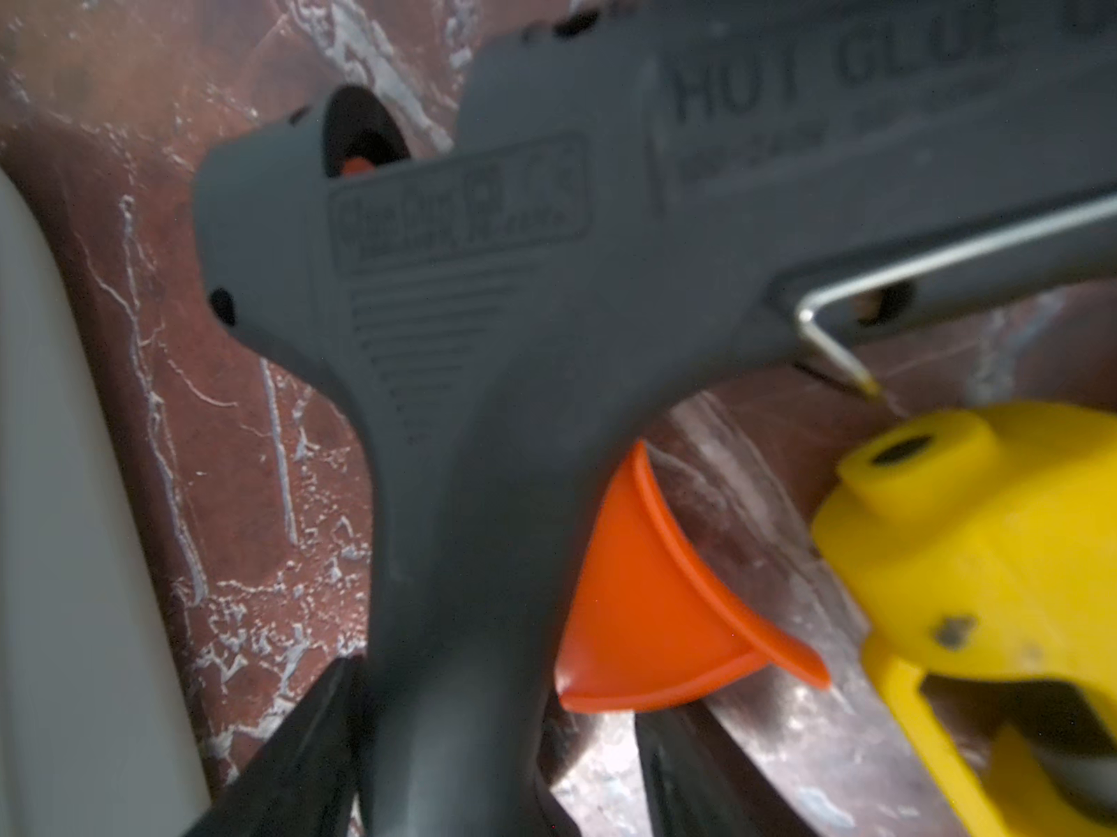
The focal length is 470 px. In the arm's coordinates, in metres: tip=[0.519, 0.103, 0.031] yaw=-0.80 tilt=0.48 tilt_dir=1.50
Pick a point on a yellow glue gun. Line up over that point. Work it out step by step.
Yellow glue gun: at (997, 542)
Spot straight below the gripper: (499, 680)
Gap right in the image ≈ 0.066 m
Gap up in the image ≈ 0.041 m
Image right, in the arm's axes = (cos(yaw), sin(yaw)) = (cos(-0.80), sin(-0.80)) = (0.697, -0.717)
Image up, in the arm's axes = (-sin(yaw), cos(yaw)) = (0.717, 0.697)
Move = gap right × image right + gap up × image up = 0.066 × (0.697, -0.717) + 0.041 × (0.717, 0.697) = (0.075, -0.019) m
New position = tip + move = (0.519, 0.103) + (0.075, -0.019) = (0.594, 0.084) m
Length of the move = √(0.075² + (-0.019)²) = 0.077 m
Lined up already (within 0.02 m)? 0.077 ≥ 0.02, so no
